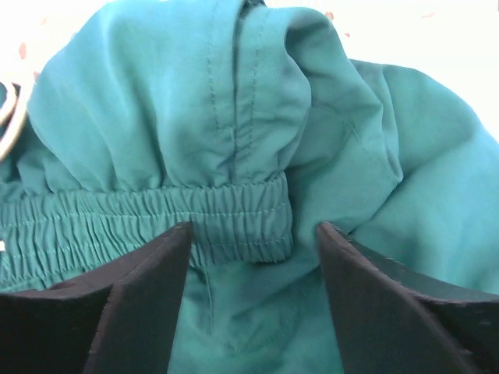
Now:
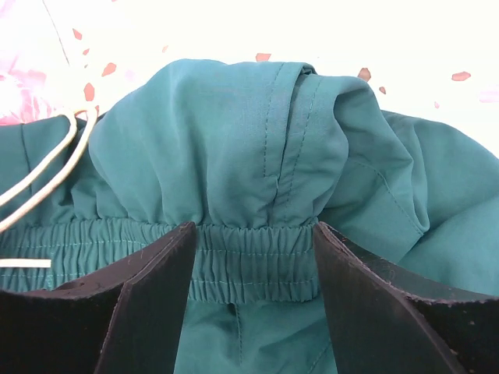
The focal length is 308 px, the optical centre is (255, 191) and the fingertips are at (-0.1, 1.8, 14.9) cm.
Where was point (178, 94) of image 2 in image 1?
[112, 40]
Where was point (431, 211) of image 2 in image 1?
[403, 160]
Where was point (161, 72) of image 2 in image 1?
[92, 19]
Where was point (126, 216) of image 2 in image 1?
[80, 187]
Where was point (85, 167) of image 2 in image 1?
[29, 138]
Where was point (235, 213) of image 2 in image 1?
[192, 171]
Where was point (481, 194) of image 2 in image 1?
[452, 141]
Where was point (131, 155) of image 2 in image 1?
[73, 118]
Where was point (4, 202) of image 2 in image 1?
out of view
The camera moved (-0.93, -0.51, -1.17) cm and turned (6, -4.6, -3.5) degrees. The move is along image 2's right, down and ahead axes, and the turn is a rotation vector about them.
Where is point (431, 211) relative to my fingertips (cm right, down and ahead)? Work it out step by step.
Same point in image 1: (403, 160)
Lens distortion: small
With the camera's turn undone = (403, 160) rotated by (-6, 4.6, 3.5) degrees = (435, 202)
Disparity in y = 202 - 211 = -9 px, too small to triangulate
Estimated depth ≈ 16.7 cm
Right of the camera ≈ 9.7 cm
Down from the camera ≈ 1.1 cm
From the fingertips = (right, down, depth) - fingertips = (9.7, 1.1, 16.7) - (-0.1, 1.8, 14.9) = (9.8, -0.7, 1.8) cm
Between the fingers? no
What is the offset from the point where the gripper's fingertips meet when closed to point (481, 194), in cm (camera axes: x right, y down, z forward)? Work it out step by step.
Same point in image 1: (452, 141)
Lens distortion: small
With the camera's turn undone = (452, 141) rotated by (-6, 4.6, 3.5) degrees = (489, 185)
Disparity in y = 185 - 194 = -9 px, too small to triangulate
Estimated depth ≈ 16.0 cm
Right of the camera ≈ 11.9 cm
Down from the camera ≈ 0.1 cm
From the fingertips = (right, down, depth) - fingertips = (11.9, 0.1, 16.0) - (-0.1, 1.8, 14.9) = (12.0, -1.7, 1.1) cm
Between the fingers? no
